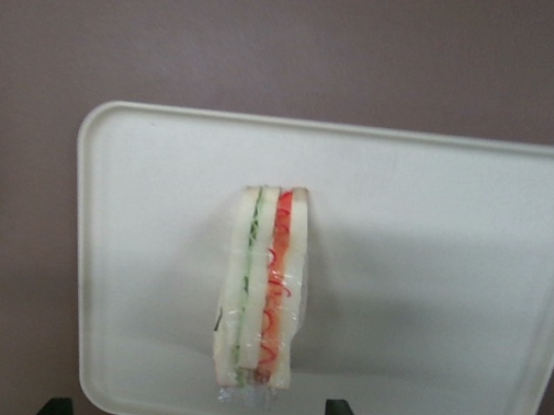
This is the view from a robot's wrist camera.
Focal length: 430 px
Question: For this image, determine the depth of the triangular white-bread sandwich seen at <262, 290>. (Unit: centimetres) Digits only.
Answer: 26.3

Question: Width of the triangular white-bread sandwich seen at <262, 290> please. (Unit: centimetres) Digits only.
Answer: 5.3

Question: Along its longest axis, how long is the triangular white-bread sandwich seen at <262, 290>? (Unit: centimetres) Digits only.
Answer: 14.1

